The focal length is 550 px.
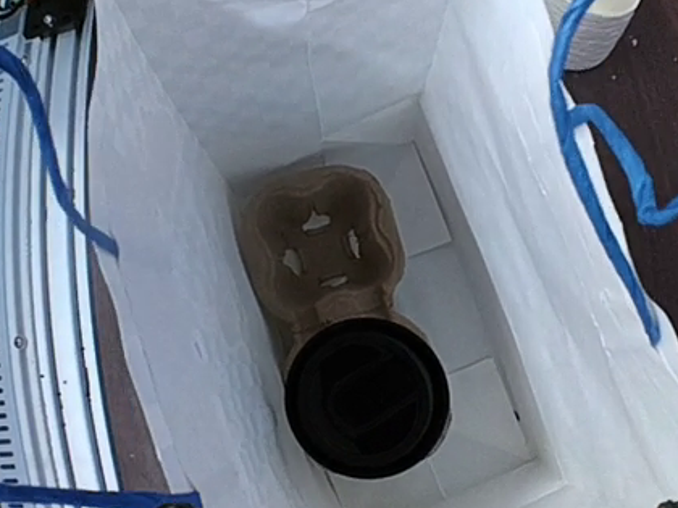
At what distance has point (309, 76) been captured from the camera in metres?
0.289

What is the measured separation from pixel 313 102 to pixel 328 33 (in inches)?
2.81

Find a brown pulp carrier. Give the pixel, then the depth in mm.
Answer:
[320, 241], 425 mm

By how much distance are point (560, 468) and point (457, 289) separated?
157mm

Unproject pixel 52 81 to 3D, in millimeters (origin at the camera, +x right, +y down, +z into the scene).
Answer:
(-283, -164, 469)

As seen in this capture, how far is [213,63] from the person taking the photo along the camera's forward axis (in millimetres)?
249

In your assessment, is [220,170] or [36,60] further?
[36,60]

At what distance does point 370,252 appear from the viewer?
411mm

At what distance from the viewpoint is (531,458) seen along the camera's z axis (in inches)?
15.02

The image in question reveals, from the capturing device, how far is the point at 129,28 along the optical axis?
0.202 m

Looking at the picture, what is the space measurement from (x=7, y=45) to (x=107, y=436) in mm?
403

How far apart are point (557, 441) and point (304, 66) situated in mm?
273

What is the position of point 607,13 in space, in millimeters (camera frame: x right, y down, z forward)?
(208, -194, 369)

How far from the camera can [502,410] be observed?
1.292ft

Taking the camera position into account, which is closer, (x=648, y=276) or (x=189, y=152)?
(x=189, y=152)

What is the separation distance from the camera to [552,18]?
0.397 meters

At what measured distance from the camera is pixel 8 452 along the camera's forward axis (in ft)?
1.309

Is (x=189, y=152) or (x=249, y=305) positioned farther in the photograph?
(x=249, y=305)
